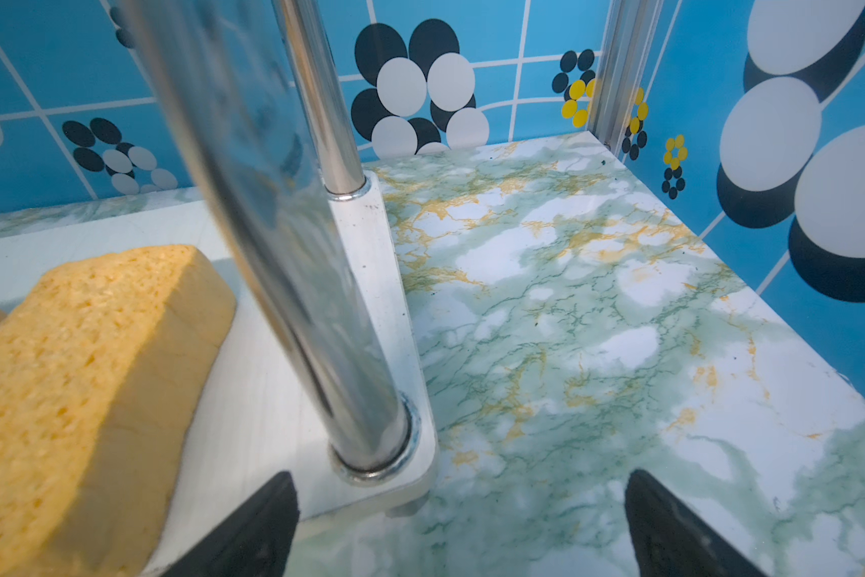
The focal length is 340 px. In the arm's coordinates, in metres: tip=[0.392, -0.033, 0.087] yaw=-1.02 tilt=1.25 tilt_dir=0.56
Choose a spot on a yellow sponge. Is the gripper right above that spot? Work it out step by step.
Yellow sponge: pixel (74, 399)
Spot straight below the gripper: (462, 548)
Error right in the picture ≈ -0.105 m
Error up in the picture ≈ 0.018 m
Picture right, in the arm's axes = (cos(yaw), sin(yaw)) = (cos(-1.02), sin(-1.02)) = (0.523, -0.852)
Picture up, in the arm's axes = (-sin(yaw), cos(yaw)) = (0.852, 0.523)
Move = error right · picture right + error up · picture up = -0.105 · (0.523, -0.852) + 0.018 · (0.852, 0.523) = (-0.040, 0.099) m
Goal = tip + move = (0.392, -0.033) + (-0.040, 0.099) = (0.352, 0.066) m
Distance to move = √((-0.040)² + 0.099²) = 0.107 m
Lined up (within 0.02 m)? 0.107 ≥ 0.02, so no
